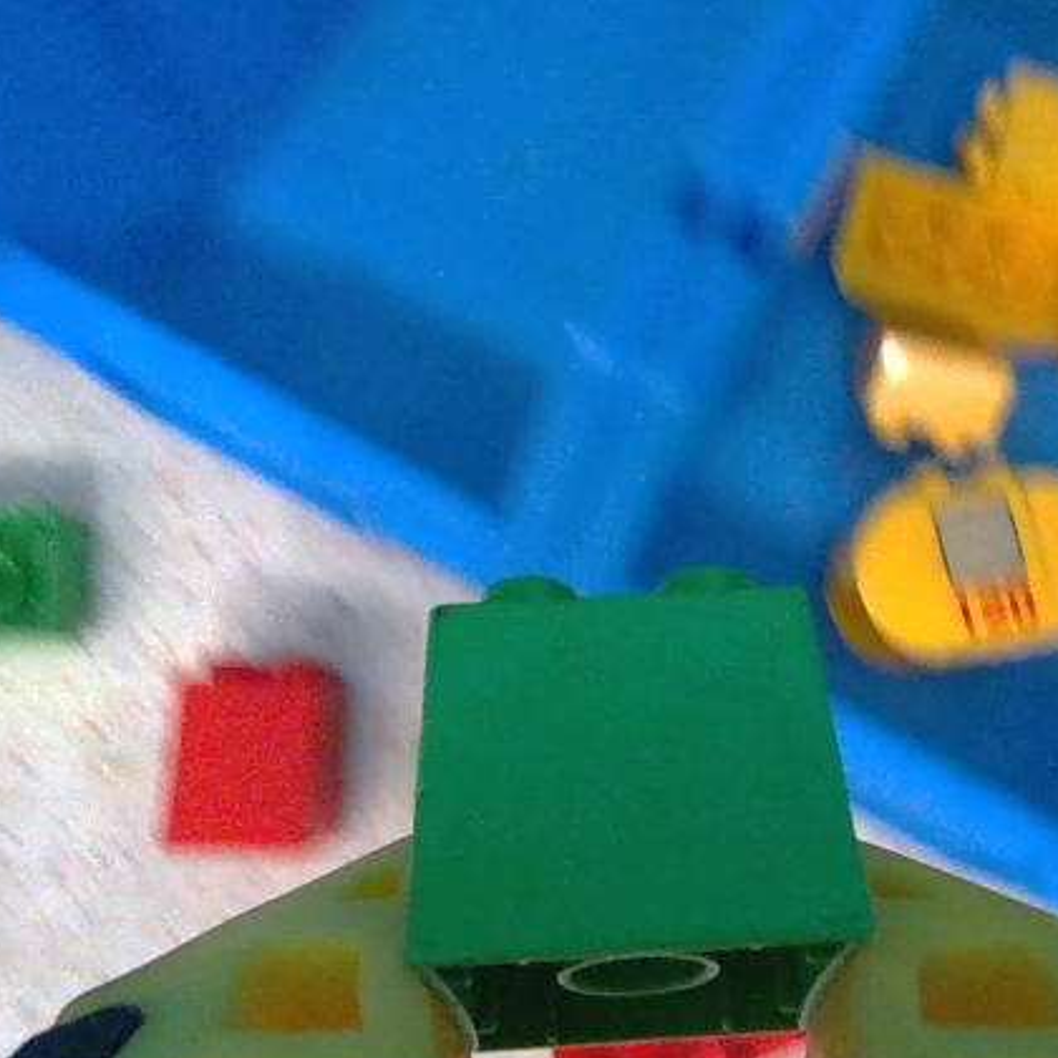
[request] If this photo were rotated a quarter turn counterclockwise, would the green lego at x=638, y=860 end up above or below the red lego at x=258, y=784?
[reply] above
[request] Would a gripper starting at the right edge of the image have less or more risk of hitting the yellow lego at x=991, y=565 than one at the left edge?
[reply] more
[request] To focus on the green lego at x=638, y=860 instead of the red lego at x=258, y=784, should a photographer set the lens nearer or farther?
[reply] nearer
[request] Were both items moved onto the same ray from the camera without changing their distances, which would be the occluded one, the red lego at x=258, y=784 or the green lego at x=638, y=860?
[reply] the red lego
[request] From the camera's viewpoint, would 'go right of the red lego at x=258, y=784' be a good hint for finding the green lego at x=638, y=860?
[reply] yes
